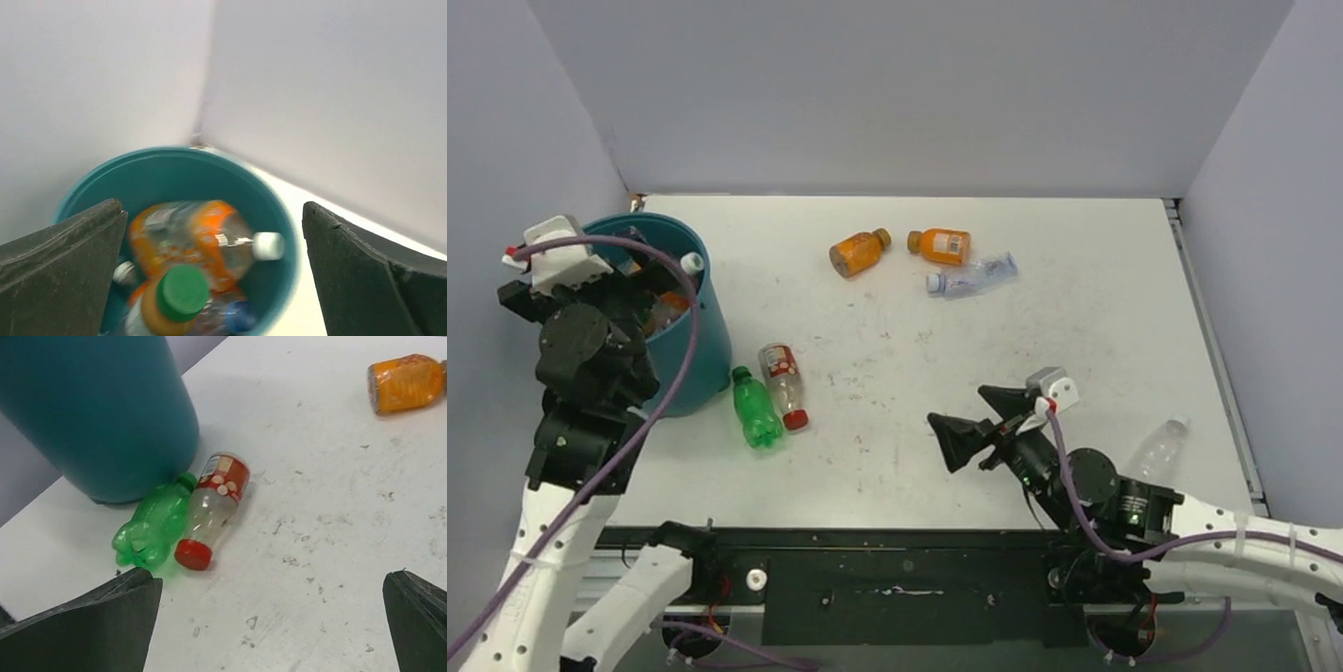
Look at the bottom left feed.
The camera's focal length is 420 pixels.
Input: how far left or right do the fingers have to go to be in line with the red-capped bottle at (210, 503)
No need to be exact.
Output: Maybe 7 cm to the left.
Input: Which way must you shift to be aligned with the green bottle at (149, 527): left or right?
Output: I'm going with left.
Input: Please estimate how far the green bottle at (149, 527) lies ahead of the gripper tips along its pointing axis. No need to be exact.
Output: Around 21 cm forward.
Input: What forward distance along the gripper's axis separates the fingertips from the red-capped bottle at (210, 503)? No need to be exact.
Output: It's 25 cm.
